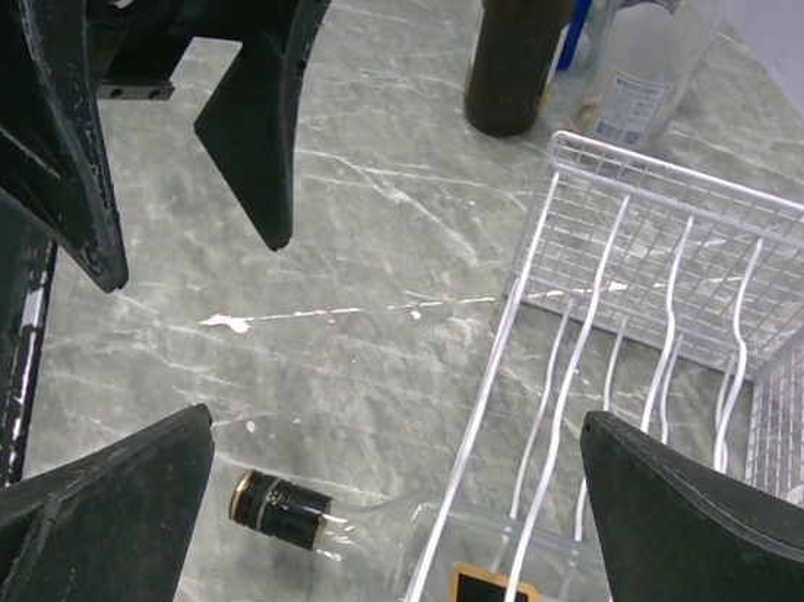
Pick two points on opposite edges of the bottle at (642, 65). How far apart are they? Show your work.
Actual size ≈ 7.4 cm
Opposite edges: (600, 53), (688, 78)
Apparent size = sqrt((688 - 600)^2 + (78 - 53)^2) = 91 px
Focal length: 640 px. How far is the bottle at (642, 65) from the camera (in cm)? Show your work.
Depth = focal length * actual size / apparent size = 640 * 7.4 / 91 = 52.0 cm
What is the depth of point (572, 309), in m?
0.481
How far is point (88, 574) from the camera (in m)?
0.097
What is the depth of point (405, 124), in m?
0.581
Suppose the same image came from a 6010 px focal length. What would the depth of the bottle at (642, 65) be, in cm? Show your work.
Depth = focal length * actual size / apparent size = 6010 * 7.4 / 91 = 488.7 cm
